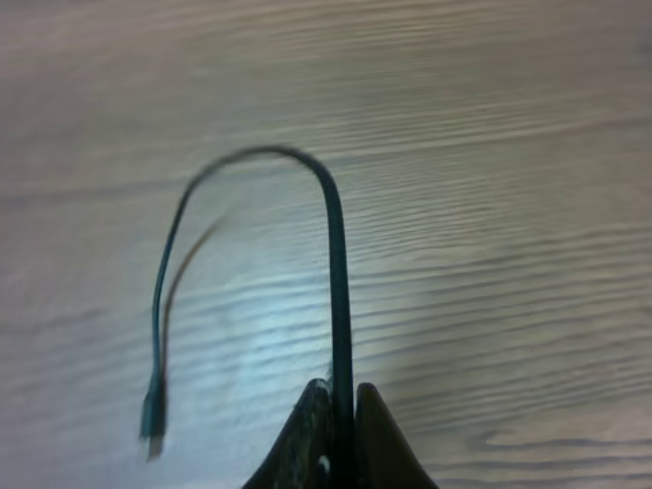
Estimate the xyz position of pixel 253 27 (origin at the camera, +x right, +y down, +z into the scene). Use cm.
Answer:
(-5.9, -17.6, 35.9)

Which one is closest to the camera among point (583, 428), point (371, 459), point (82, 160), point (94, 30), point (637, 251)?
point (371, 459)

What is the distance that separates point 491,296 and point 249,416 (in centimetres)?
18.4

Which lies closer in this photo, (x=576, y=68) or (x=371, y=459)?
(x=371, y=459)

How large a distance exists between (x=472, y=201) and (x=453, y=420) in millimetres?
154

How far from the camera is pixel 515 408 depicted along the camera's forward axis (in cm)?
28.9

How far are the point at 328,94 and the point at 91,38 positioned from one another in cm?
19.7

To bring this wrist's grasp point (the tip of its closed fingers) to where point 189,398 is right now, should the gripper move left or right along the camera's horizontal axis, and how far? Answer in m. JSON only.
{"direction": "left", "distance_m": 0.096}

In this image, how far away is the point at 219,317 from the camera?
0.309 metres

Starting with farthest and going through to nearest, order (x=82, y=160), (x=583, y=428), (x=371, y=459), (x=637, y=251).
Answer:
(x=82, y=160), (x=637, y=251), (x=583, y=428), (x=371, y=459)

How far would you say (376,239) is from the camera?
317 millimetres

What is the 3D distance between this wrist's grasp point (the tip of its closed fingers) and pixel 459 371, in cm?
22.4

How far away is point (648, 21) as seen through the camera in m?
0.349

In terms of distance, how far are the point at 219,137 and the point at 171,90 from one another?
0.056m

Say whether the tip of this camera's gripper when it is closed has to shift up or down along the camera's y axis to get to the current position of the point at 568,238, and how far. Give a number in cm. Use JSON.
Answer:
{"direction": "up", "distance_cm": 3.9}

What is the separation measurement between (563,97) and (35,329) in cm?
42.5

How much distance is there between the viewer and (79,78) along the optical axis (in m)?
0.354

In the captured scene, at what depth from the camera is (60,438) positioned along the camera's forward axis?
29.6cm

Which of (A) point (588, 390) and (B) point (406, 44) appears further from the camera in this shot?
(B) point (406, 44)

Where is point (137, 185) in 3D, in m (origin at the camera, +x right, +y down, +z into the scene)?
(-0.138, -0.044, 0.333)

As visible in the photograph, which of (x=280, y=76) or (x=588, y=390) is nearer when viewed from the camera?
(x=588, y=390)

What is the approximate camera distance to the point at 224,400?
29.7cm

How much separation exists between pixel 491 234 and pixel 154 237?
24.4 centimetres

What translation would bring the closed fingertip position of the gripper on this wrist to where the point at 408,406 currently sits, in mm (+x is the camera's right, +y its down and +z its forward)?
(50, 74, 197)

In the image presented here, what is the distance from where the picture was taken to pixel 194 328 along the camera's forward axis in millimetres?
308

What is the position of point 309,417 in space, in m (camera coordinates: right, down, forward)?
(-0.003, 0.029, 0.075)

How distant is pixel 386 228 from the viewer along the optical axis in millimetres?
319
